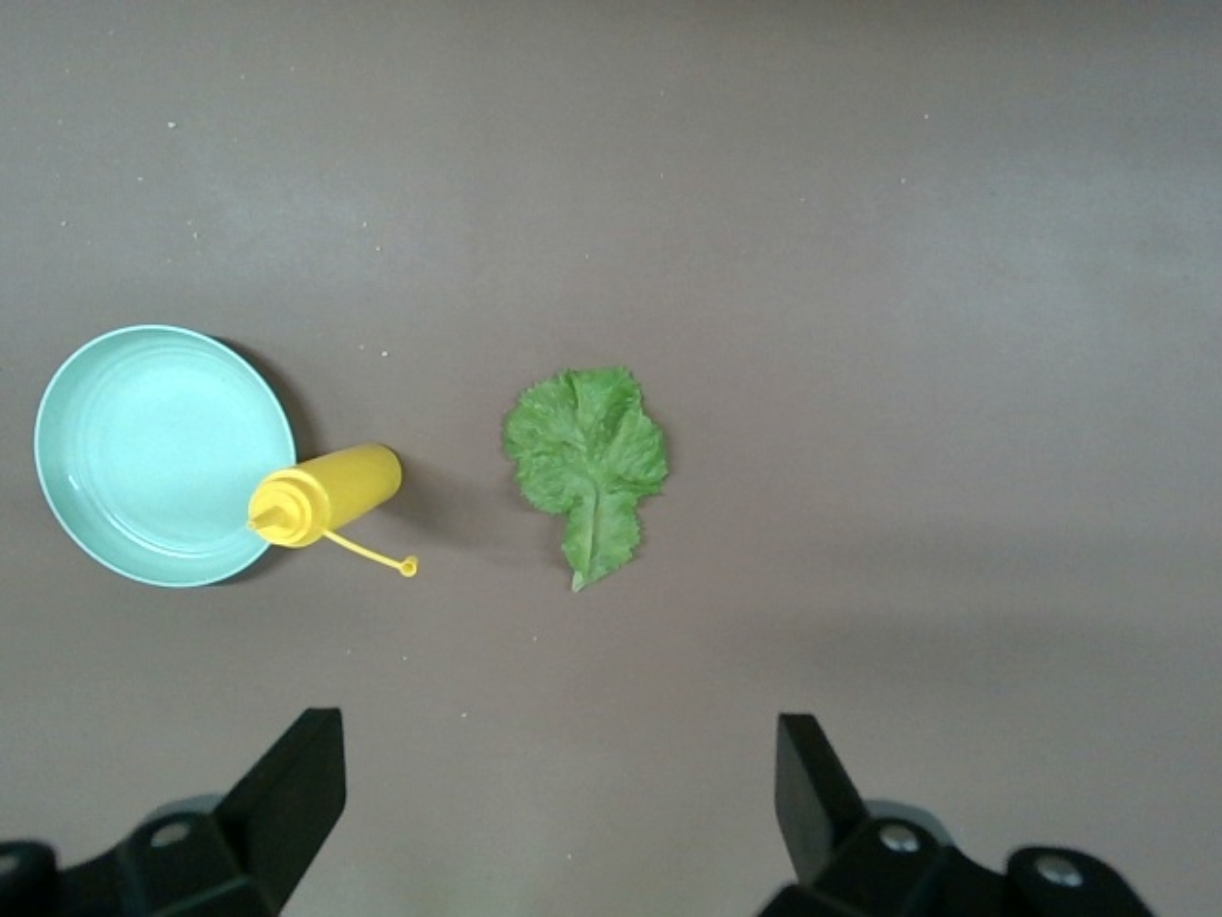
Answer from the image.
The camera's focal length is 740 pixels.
To grasp the crinkly green lettuce leaf, what opening width is needed? (in meters) A rough figure will do.
Answer: 0.11 m.
I want the one farther from the camera, the yellow squeeze bottle or the mint green plate.
Answer: The mint green plate.
Say the depth of the crinkly green lettuce leaf. (in meters) A rough figure will do.
Answer: 0.55 m.
